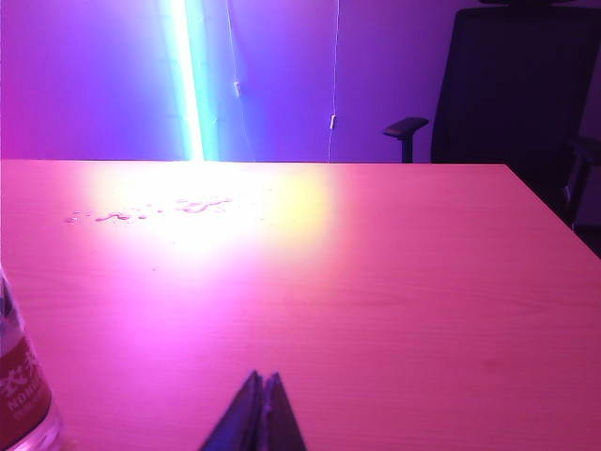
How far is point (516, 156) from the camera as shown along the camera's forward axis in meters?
1.423

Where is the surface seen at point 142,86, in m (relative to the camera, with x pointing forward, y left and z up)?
(1.819, 0.694, 0.582)

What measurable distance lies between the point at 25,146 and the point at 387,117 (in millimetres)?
1650

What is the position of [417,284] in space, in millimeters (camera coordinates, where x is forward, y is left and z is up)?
(406, -106, -57)

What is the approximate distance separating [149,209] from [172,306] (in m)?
0.225

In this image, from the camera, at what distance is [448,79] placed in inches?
58.74

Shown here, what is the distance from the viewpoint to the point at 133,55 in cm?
176.5

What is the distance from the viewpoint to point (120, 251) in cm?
47.5

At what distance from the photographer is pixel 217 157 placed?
193.3 centimetres

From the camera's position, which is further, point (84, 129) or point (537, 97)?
point (84, 129)

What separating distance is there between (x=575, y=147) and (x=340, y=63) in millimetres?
901

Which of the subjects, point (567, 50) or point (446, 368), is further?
point (567, 50)

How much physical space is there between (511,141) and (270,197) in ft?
3.685

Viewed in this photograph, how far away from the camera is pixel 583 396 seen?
28.8 centimetres

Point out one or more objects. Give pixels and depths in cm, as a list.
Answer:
- dark office chair (521, 85): 136.4 cm

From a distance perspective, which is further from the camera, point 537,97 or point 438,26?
point 438,26

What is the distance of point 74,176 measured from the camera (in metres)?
0.683

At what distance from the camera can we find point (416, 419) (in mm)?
276
